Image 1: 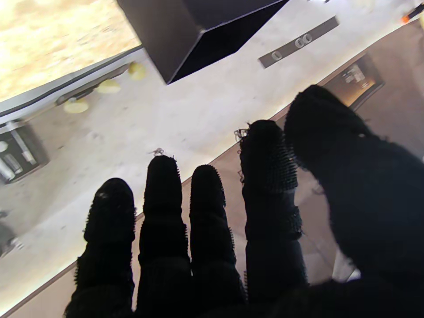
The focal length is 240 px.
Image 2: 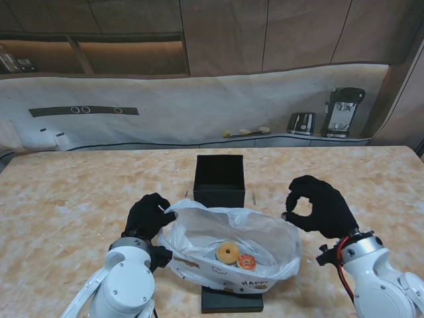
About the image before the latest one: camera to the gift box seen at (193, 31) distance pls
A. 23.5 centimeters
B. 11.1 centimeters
A
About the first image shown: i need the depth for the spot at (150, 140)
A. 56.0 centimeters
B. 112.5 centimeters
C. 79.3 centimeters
A
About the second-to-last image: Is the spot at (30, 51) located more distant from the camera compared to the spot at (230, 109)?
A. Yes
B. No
B
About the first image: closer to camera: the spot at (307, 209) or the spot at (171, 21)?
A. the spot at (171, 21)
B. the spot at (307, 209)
A
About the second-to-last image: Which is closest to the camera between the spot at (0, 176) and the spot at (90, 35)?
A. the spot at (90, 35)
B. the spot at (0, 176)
A
